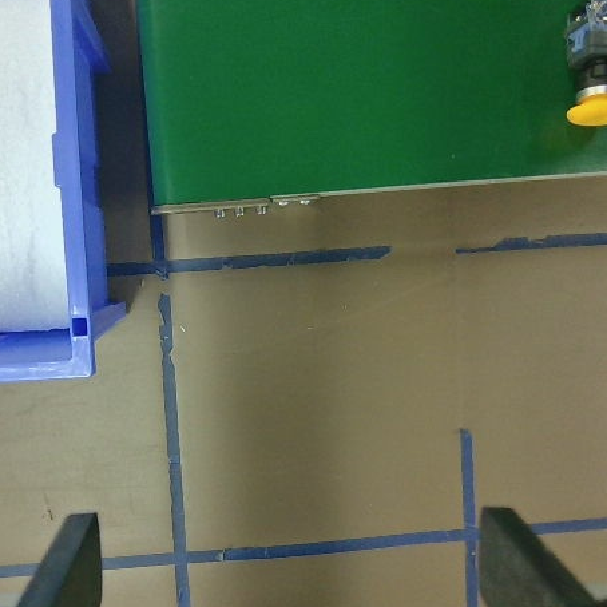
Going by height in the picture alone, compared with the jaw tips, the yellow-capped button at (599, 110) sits higher.
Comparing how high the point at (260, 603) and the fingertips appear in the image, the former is lower.
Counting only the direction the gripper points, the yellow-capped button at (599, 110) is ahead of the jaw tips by 10.4 inches.
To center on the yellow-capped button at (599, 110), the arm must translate right.
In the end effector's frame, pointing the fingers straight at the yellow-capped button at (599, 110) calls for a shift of 8.9 inches to the right and 6.2 inches up.
